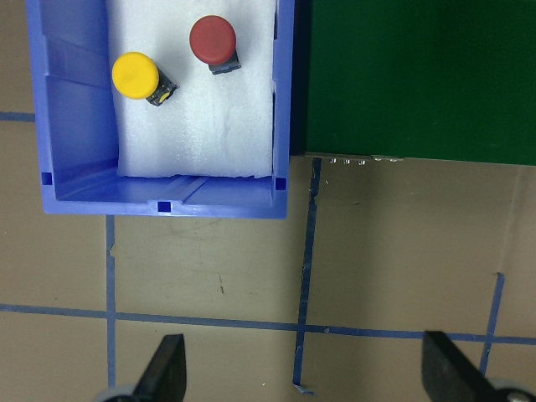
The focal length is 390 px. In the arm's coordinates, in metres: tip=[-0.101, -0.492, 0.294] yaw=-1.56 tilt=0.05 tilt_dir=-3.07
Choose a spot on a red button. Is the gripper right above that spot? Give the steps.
Red button: pixel (211, 39)
Spot straight below the gripper: (281, 208)
Offset right in the image ≈ -0.057 m
Offset up in the image ≈ 0.165 m
Image right, in the arm's axes = (cos(yaw), sin(yaw)) = (cos(-1.56), sin(-1.56)) = (0.011, -1.000)
Image up, in the arm's axes = (-sin(yaw), cos(yaw)) = (1.000, 0.011)
Move = offset right × image right + offset up × image up = -0.057 × (0.011, -1.000) + 0.165 × (1.000, 0.011) = (0.164, 0.059) m
New position = tip + move = (-0.101, -0.492) + (0.164, 0.059) = (0.063, -0.433) m
Length of the move = √(0.164² + 0.059²) = 0.174 m
Lined up (within 0.02 m)? 0.174 ≥ 0.02, so no
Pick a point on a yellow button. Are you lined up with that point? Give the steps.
Yellow button: pixel (135, 74)
Spot straight below the gripper: (281, 208)
Offset right in the image ≈ -0.123 m
Offset up in the image ≈ 0.138 m
Image right, in the arm's axes = (cos(yaw), sin(yaw)) = (cos(-1.56), sin(-1.56)) = (0.011, -1.000)
Image up, in the arm's axes = (-sin(yaw), cos(yaw)) = (1.000, 0.011)
Move = offset right × image right + offset up × image up = -0.123 × (0.011, -1.000) + 0.138 × (1.000, 0.011) = (0.137, 0.125) m
New position = tip + move = (-0.101, -0.492) + (0.137, 0.125) = (0.036, -0.367) m
Length of the move = √(0.137² + 0.125²) = 0.185 m
Lined up (within 0.02 m)? 0.185 ≥ 0.02, so no
